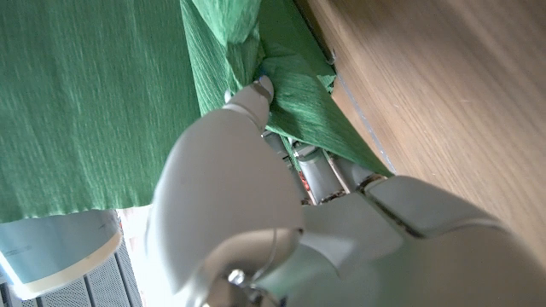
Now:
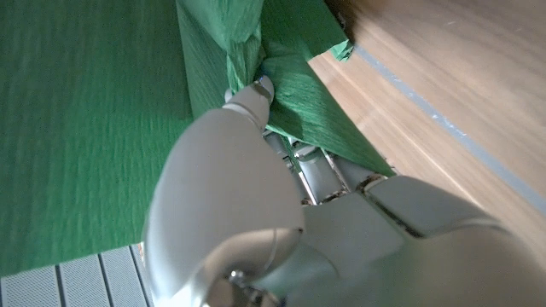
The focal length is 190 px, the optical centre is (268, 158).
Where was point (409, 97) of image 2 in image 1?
[369, 131]
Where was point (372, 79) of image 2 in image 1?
[348, 106]
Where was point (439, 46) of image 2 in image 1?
[389, 114]
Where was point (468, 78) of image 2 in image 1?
[401, 141]
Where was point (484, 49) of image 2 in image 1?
[409, 131]
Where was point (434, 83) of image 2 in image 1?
[384, 133]
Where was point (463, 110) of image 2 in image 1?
[396, 157]
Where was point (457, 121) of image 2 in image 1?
[393, 161]
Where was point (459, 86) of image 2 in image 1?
[396, 142]
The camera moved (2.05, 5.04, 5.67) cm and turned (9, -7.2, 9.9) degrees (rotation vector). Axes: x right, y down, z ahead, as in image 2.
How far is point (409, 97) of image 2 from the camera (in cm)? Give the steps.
Same point in image 1: (369, 131)
Lens distortion: small
Without the rotation = (369, 131) rotated by (-9, 7.2, -9.9) degrees = (396, 140)
Parallax in y = 140 - 97 = 43 px
Pixels from centre = 140 - 158 = -18 px
Depth = (focal length * move down - pixels from centre * move ahead) / parallax = (190 * 5.04 - (-18) * 5.67) / 43 = (957.6 - (-102.06)) / 43 = 1059.66 / 43 = 24.6 cm
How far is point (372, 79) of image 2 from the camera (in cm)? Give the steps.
Same point in image 1: (348, 106)
Lens distortion: small, but non-square pixels can throw off triangulation
Depth ≈ 30.3 cm
